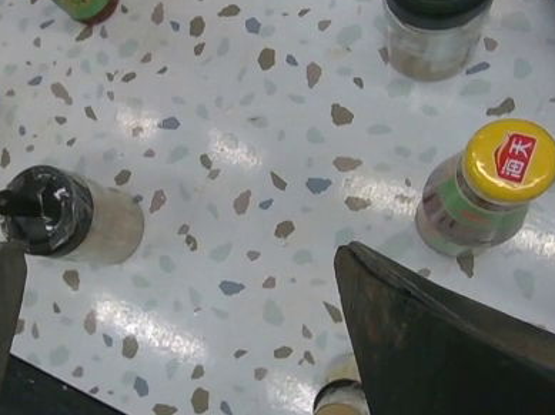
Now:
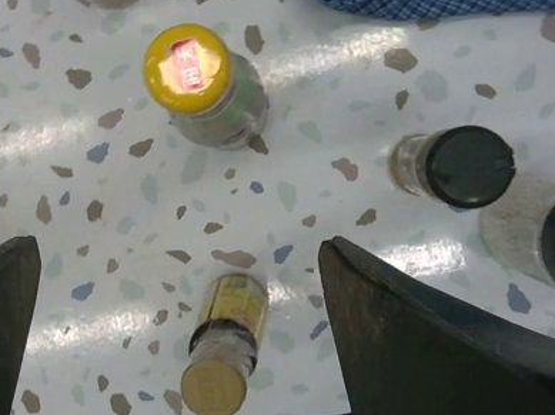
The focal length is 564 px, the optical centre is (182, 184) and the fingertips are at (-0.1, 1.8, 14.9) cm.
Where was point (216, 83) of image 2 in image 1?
[532, 187]
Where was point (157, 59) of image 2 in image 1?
[490, 138]
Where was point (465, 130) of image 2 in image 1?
out of view
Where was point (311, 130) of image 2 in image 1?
[526, 282]
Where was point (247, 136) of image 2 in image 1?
[464, 250]
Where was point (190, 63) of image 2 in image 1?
[520, 157]
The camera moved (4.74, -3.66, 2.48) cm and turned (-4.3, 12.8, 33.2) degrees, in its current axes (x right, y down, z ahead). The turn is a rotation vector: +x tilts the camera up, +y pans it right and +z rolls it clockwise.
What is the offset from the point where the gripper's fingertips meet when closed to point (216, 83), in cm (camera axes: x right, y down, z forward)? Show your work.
Same point in image 1: (532, 187)
Lens distortion: small
With the camera's turn undone = (532, 187) rotated by (4.3, -12.8, -33.2) degrees = (325, 6)
Shift in x = 325 - 216 = 109 px
Pixels from centre = 325 - 182 = 143 px
Depth = (focal length * move right - pixels from centre * move ahead) / shift = (564 * 4.74 - 143 * 2.48) / 109 = (2673.36 - 354.64) / 109 = 2318.72 / 109 = 21.3 cm
Right of the camera = (x - centre x) * depth / focal length = (216 - 182) * 21.3 / 564 = 1.3 cm
Down from the camera = (y - centre y) * depth / focal length = (83 - 184) * 21.3 / 564 = -3.8 cm
Offset = (right, down, depth) - fingertips = (1.3, -3.8, 21.3) - (-0.1, 1.8, 14.9) = (1.4, -5.6, 6.4) cm
Between the fingers? no
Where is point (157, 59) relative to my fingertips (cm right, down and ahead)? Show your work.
Same point in image 1: (490, 138)
Lens distortion: small
With the camera's turn undone = (490, 138) rotated by (4.3, -12.8, -33.2) degrees = (272, -15)
Shift in x = 272 - 157 = 115 px
Pixels from centre = 272 - 182 = 90 px
Depth = (focal length * move right - pixels from centre * move ahead) / shift = (564 * 4.74 - 90 * 2.48) / 115 = (2673.36 - 223.2) / 115 = 2450.16 / 115 = 21.3 cm
Right of the camera = (x - centre x) * depth / focal length = (157 - 182) * 21.3 / 564 = -0.9 cm
Down from the camera = (y - centre y) * depth / focal length = (59 - 184) * 21.3 / 564 = -4.7 cm
Offset = (right, down, depth) - fingertips = (-0.9, -4.7, 21.3) - (-0.1, 1.8, 14.9) = (-0.8, -6.5, 6.4) cm
Between the fingers? no
